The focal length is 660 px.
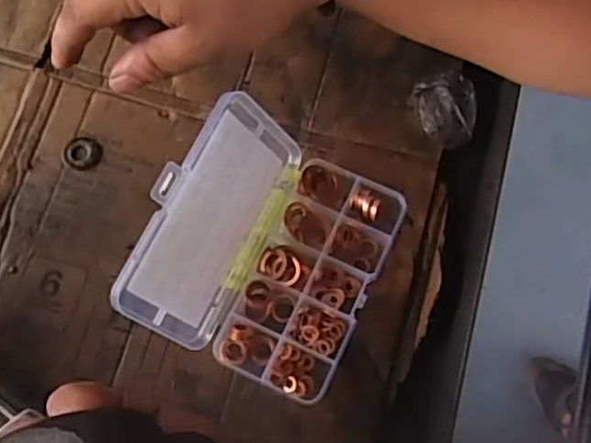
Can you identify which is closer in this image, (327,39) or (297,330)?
(297,330)

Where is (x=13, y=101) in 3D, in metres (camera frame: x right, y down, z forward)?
(-0.170, -0.072, 0.403)

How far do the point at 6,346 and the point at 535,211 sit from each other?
3.122ft

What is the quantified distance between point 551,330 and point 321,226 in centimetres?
92.5

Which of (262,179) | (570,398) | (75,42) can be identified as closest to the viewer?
(75,42)

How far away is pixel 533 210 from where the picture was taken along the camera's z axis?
1.123 metres

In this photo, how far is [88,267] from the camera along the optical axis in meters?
0.379

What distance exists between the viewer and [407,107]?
40.7 cm

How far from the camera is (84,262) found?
38.0cm

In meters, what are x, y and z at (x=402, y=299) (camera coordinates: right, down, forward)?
(0.062, 0.045, 0.383)

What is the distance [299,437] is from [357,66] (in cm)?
22.3

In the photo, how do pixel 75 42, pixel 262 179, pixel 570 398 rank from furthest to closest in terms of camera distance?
pixel 570 398
pixel 262 179
pixel 75 42

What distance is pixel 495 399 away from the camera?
1119 mm

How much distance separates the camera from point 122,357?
0.367 metres

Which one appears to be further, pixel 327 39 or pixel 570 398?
pixel 570 398

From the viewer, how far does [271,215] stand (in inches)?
15.20

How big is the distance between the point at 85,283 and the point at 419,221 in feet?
0.642

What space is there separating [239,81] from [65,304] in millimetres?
168

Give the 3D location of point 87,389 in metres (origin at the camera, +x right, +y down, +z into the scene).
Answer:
(-0.077, 0.062, 0.247)

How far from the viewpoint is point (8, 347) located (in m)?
0.365

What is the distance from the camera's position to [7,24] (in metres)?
0.416

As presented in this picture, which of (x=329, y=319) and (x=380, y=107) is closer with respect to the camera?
(x=329, y=319)

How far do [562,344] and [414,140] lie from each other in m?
0.900
